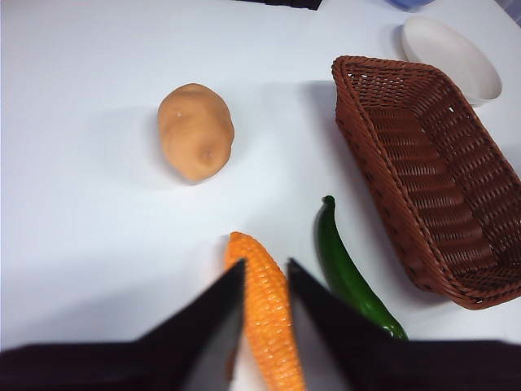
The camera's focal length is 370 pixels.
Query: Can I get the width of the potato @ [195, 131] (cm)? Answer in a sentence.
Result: From the image, the width of the potato @ [195, 131] is estimated at 6.4 cm.
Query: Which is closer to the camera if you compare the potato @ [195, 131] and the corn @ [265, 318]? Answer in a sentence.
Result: Measured from the camera, the closer of the potato @ [195, 131] and the corn @ [265, 318] is the corn.
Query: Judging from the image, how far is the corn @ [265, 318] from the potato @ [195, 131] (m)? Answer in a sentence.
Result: The distance of the corn @ [265, 318] from the potato @ [195, 131] is about 0.154 m.
